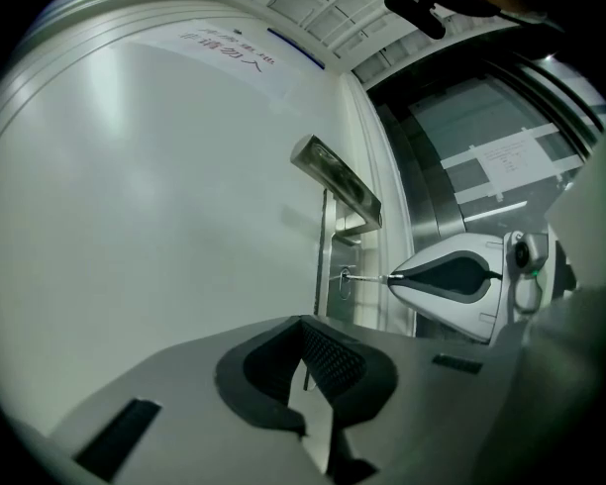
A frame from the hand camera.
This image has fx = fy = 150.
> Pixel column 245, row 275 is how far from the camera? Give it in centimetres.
It's about 11.4 centimetres away.
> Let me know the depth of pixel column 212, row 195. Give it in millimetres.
Depth: 108 millimetres.
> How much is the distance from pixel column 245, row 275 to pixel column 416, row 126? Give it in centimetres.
They're about 106.1 centimetres apart.
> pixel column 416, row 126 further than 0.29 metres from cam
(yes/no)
yes
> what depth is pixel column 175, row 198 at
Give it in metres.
Close to 0.089 metres.
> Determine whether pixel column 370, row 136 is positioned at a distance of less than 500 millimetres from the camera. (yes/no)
yes
